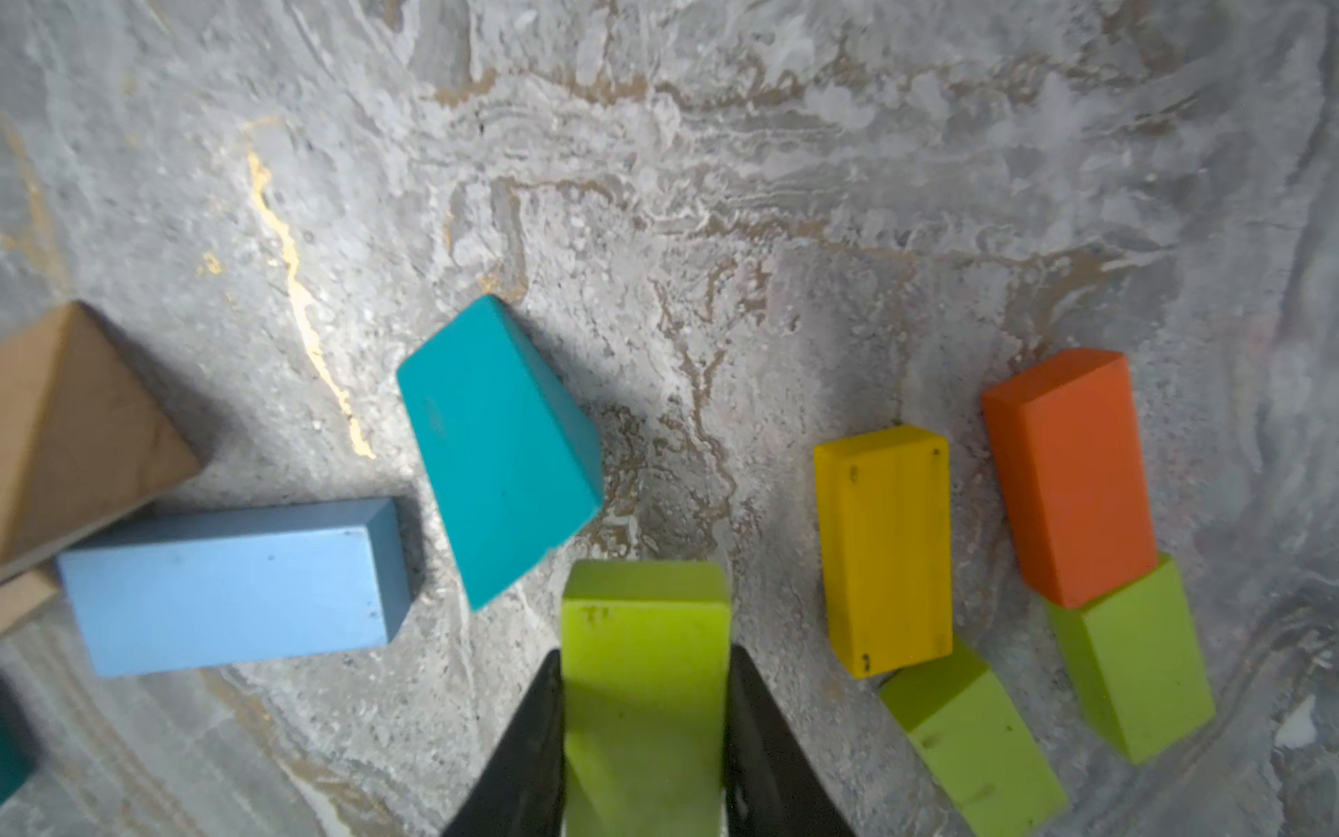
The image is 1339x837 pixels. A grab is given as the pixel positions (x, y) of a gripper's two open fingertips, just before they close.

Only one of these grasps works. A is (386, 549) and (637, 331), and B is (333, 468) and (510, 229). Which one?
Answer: A

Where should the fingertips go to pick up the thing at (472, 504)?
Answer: [[399, 498], [589, 340]]

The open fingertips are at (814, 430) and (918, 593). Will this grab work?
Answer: No

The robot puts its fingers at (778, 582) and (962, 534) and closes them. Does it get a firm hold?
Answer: Yes

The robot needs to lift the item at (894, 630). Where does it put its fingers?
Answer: [[785, 566], [955, 520]]

